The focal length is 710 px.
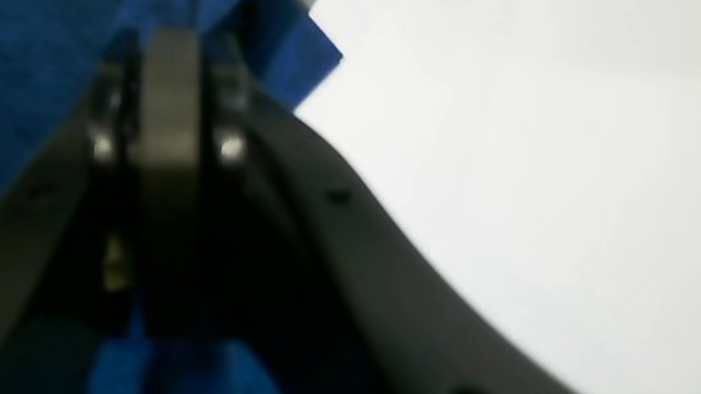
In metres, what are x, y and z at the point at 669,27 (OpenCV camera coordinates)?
(0.077, -0.043, 0.198)

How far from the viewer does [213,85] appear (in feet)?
0.322

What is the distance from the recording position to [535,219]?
198 millimetres

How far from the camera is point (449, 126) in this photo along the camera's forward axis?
0.632ft

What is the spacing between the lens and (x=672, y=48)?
198mm

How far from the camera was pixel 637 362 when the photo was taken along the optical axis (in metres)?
0.205

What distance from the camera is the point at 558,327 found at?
0.660ft

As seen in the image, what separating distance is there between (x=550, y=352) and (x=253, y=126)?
0.133m

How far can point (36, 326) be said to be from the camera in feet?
0.215

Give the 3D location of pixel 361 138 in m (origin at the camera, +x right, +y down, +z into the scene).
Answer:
(0.002, -0.016, 0.190)

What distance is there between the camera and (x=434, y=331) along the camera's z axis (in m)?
0.068

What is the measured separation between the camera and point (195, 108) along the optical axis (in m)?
0.093

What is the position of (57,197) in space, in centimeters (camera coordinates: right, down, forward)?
(-3.4, 0.0, 7.8)
